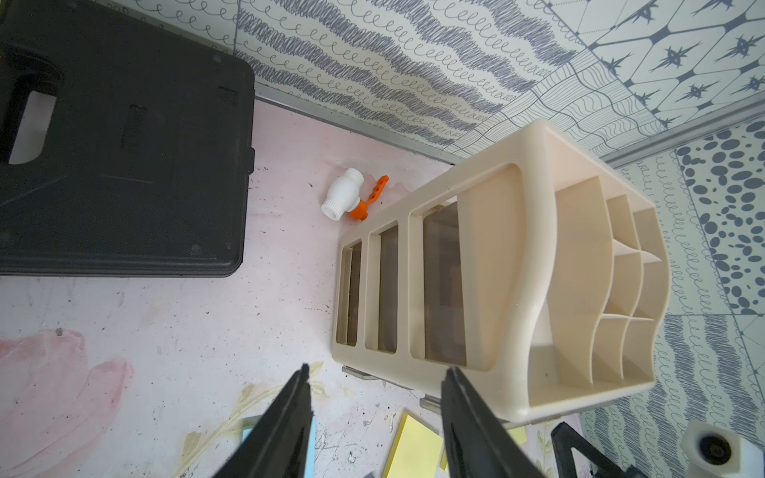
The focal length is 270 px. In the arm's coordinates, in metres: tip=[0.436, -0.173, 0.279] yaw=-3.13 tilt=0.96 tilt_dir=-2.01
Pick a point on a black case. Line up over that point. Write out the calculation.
Black case: at (128, 198)
Where the gripper would land: (255, 353)
Gap right in the picture ≈ -0.128 m
Gap up in the picture ≈ 0.116 m
Picture right, in the arm's axes = (cos(yaw), sin(yaw)) = (cos(-3.13), sin(-3.13)) = (-1.000, -0.012)
Picture up, in the arm's axes = (-sin(yaw), cos(yaw)) = (0.012, -1.000)
Move = gap right × picture right + gap up × picture up = -0.128 × (-1.000, -0.012) + 0.116 × (0.012, -1.000) = (0.129, -0.114) m
Goal = tip + move = (0.436, -0.173) + (0.129, -0.114) = (0.565, -0.287) m
Distance to move = √(0.129² + (-0.114)²) = 0.172 m
Lined up already (within 0.02 m)? 0.172 ≥ 0.02, so no
